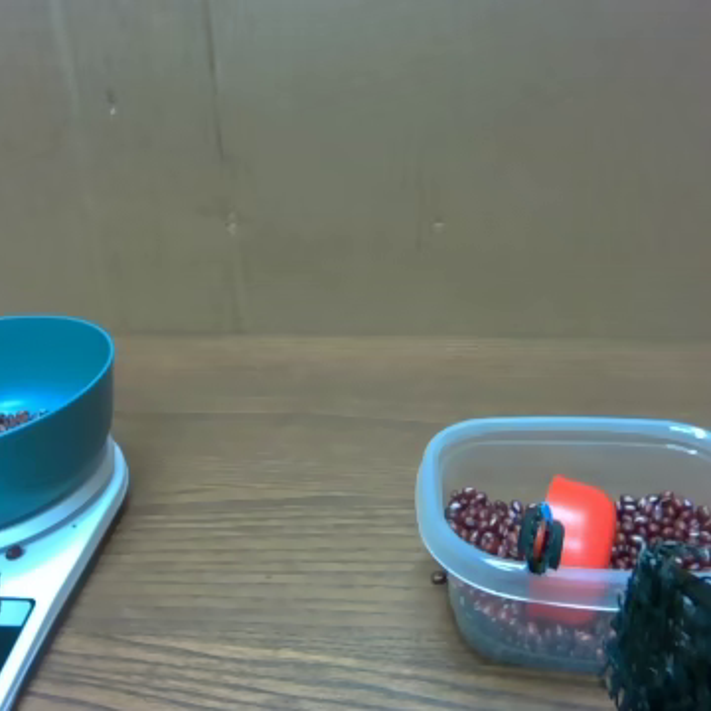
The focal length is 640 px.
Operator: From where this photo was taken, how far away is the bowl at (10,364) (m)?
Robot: Around 0.433m.
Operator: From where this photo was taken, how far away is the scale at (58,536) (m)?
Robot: Around 0.352m.
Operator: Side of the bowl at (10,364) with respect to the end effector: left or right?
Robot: Left.
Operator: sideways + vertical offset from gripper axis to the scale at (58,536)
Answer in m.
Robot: 0.142m to the left, then 0.167m down.
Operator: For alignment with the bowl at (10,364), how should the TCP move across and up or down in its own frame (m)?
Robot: 0.208m to the left, then 0.116m down.
